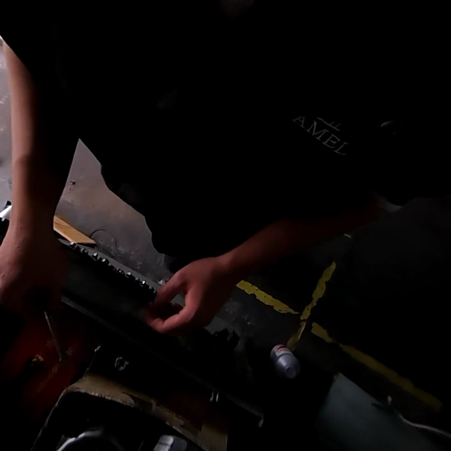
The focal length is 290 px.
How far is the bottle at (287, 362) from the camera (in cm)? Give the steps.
Edges: (273, 347), (296, 377)
Real size ~ 15.4 cm
Size in the image = sqrt((296 - 273)**2 + (377 - 347)**2) = 38 px
Distance = focal length * real size / size in the image = 290 * 15.4 / 38 = 117.5 cm
